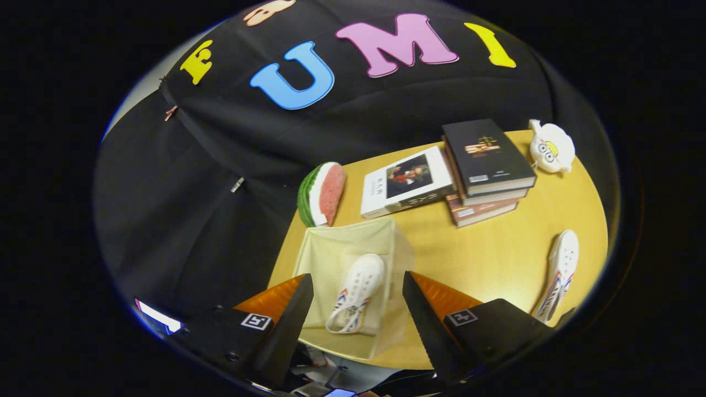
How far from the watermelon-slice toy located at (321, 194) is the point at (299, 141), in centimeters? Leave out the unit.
40.6
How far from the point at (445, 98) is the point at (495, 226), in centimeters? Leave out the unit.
55.8
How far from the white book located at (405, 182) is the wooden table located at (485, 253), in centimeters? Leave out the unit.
29.8
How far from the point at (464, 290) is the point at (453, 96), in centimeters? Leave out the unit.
72.8
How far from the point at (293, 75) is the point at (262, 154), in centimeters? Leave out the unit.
53.9
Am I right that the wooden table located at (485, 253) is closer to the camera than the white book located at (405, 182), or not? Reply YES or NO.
YES.
